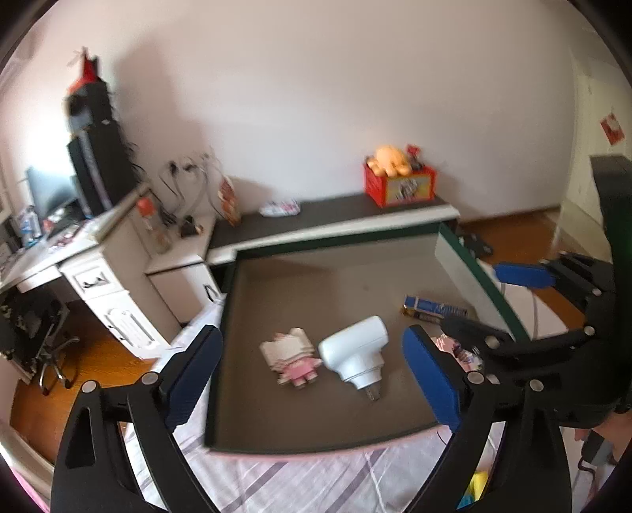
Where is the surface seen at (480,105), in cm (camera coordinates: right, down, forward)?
(106.3, -96.6, 101.3)

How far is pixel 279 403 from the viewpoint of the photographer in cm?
19.0

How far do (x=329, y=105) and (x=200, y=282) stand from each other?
98.8cm

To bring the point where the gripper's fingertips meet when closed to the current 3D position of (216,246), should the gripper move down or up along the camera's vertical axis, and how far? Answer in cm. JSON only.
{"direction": "up", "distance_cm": 9.2}

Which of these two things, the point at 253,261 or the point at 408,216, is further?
the point at 408,216

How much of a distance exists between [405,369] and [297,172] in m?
1.097

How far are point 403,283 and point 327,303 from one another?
101mm

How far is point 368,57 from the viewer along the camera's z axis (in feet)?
2.745

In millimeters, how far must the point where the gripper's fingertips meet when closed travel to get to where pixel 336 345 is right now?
70

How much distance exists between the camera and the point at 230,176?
1093 mm

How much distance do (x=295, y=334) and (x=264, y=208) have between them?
1031 mm

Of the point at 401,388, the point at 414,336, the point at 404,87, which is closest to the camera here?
the point at 414,336

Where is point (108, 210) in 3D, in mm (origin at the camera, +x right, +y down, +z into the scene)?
(-825, -200, 722)

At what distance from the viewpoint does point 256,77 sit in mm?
835

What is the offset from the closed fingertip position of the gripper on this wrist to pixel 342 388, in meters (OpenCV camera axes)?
(0.029, 0.082, 0.067)

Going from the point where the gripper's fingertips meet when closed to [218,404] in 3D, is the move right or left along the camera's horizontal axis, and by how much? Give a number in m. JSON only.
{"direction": "left", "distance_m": 0.072}

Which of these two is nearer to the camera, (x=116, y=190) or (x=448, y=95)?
(x=116, y=190)

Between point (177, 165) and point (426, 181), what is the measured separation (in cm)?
122.0

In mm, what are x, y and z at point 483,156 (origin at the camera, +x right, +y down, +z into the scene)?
(1172, -704, 1229)

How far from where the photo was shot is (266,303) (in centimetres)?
29.3

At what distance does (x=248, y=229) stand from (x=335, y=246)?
843 millimetres

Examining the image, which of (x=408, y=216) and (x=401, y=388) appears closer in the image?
(x=401, y=388)

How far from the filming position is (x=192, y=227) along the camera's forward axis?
3.368ft

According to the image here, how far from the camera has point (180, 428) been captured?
17.0 cm

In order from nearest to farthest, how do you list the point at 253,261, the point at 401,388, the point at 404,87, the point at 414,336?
1. the point at 414,336
2. the point at 401,388
3. the point at 253,261
4. the point at 404,87

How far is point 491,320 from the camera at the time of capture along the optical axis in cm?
20.0

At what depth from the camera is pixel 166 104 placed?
0.803m
